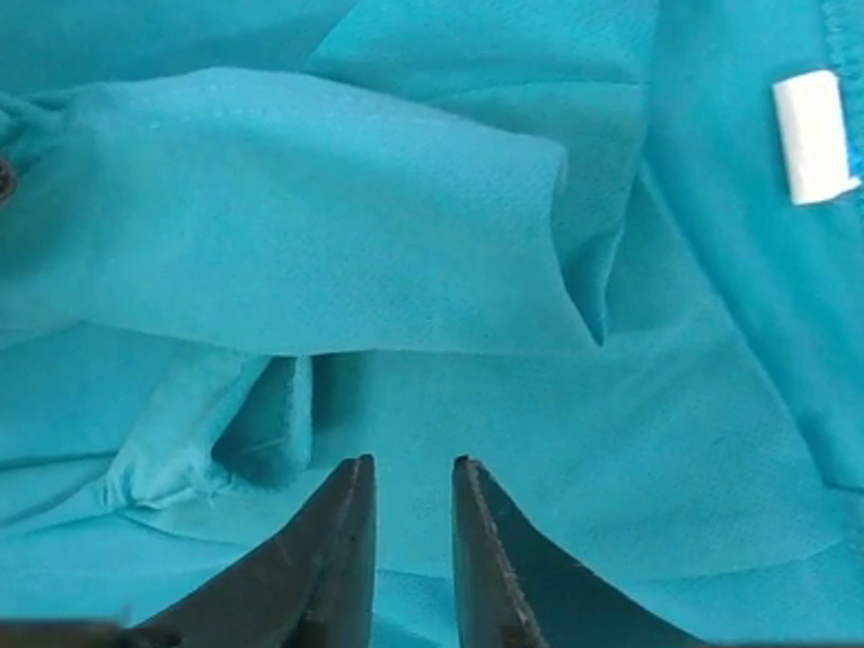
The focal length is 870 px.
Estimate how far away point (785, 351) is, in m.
0.192
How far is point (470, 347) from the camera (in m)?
0.180
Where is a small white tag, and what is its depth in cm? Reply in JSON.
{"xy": [810, 100], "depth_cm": 17.4}
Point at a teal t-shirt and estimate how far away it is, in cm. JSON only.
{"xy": [384, 126], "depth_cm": 16.4}
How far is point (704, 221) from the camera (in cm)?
18.9
